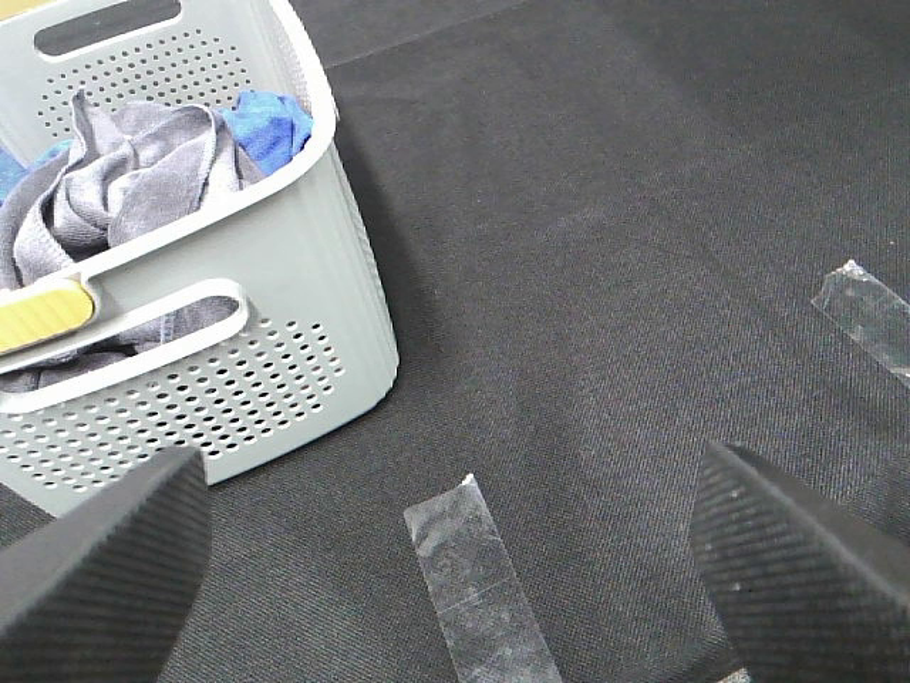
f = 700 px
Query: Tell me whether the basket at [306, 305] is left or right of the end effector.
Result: left
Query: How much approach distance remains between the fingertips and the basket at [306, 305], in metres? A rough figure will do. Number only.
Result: 0.23
